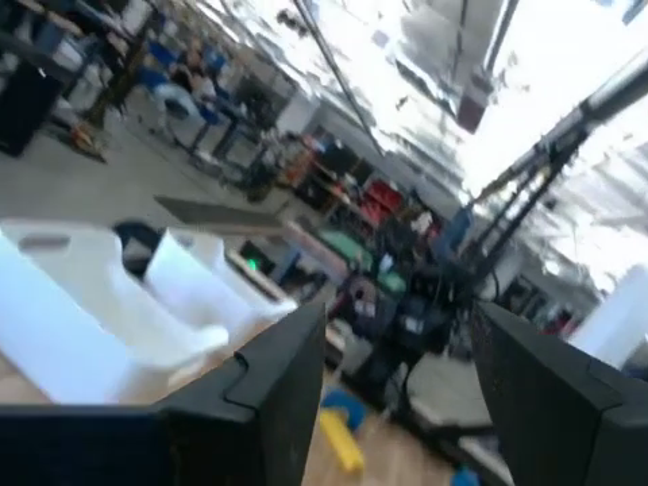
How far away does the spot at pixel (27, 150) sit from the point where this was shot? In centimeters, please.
319.4 centimeters.
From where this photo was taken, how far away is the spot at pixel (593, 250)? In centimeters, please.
397.1 centimeters.
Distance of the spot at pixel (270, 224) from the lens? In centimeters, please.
468.8 centimeters.
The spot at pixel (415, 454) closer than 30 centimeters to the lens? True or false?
False.
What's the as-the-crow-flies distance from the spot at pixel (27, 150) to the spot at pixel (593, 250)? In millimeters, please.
4739 millimeters.
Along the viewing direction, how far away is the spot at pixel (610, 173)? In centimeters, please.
353.0 centimeters.
